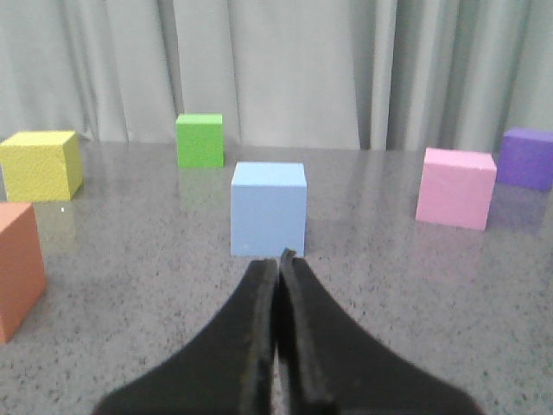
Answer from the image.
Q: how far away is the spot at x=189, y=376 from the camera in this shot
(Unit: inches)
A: 2.4
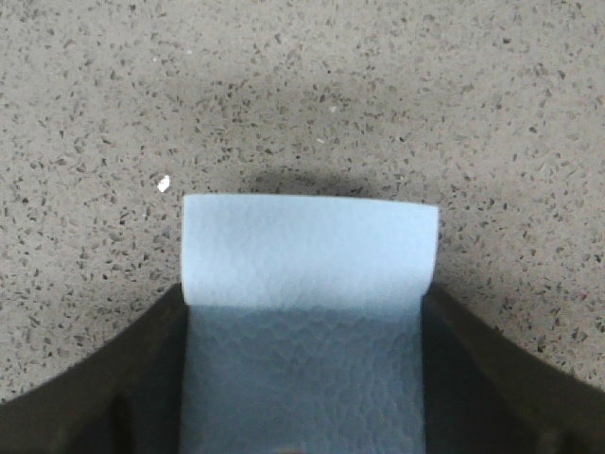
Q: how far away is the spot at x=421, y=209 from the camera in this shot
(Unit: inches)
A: 4.3
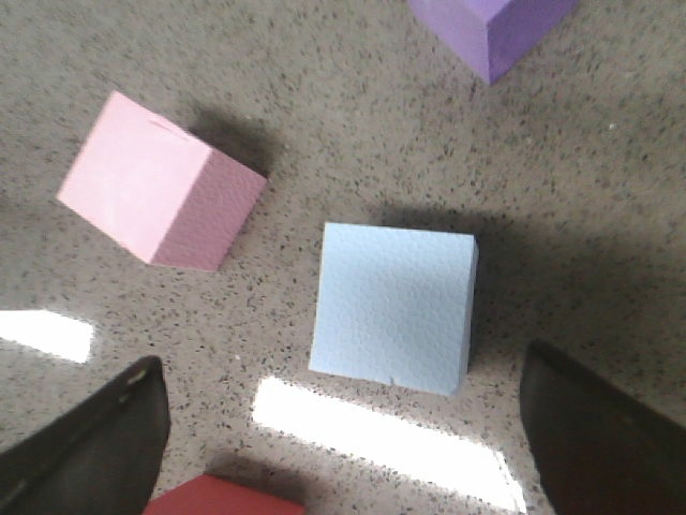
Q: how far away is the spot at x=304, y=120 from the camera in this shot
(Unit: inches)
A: 11.4
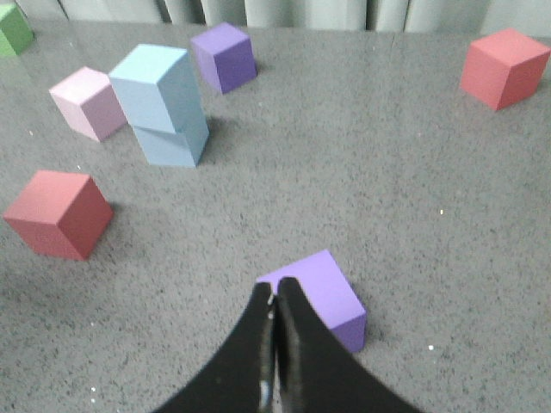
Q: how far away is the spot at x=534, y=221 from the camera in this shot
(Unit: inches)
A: 15.8
